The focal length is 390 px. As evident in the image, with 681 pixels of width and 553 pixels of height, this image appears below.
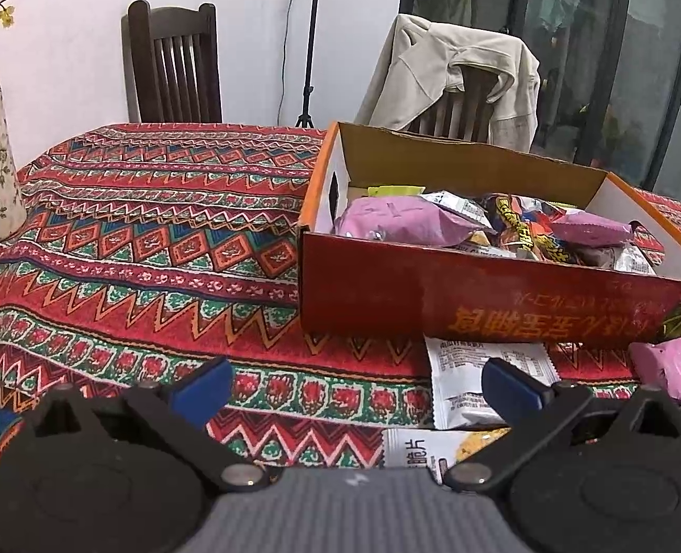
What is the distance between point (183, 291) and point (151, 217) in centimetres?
12.2

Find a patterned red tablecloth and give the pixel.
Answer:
(153, 251)

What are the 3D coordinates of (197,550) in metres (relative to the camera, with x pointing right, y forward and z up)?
(-0.020, 0.041, -0.037)

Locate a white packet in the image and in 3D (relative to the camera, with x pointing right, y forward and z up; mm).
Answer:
(467,387), at (66, 191, -59)

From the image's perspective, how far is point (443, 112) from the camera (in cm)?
115.9

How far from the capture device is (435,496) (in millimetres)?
55

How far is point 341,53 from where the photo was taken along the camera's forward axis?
1.538 m

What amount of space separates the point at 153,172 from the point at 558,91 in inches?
93.44

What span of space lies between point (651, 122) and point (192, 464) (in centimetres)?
269.8

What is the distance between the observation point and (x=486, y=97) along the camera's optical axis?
1099mm

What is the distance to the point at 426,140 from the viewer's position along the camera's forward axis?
37.7cm

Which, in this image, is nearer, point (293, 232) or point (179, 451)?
point (179, 451)

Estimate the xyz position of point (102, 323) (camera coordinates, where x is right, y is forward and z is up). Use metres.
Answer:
(-0.154, 0.218, -0.031)

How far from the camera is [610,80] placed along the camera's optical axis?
155.3 centimetres

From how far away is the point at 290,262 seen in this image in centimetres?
29.1

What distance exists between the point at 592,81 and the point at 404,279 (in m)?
2.300

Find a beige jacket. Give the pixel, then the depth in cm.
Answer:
(456,73), 106.9 cm

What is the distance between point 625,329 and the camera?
22.0 cm

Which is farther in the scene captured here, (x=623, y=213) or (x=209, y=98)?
(x=209, y=98)

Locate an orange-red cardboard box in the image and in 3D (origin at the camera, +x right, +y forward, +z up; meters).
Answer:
(493, 303), at (0.085, 0.207, -0.016)

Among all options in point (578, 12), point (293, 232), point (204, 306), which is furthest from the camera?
point (578, 12)
